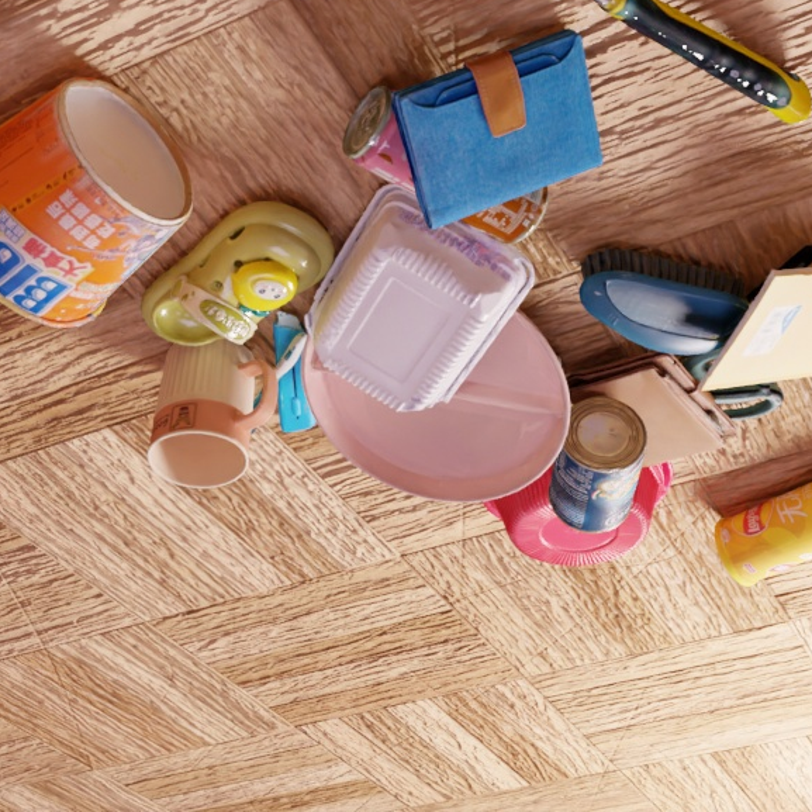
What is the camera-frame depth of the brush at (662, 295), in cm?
101.6
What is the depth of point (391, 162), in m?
0.886
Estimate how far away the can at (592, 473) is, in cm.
111.3
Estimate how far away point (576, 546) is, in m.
1.211
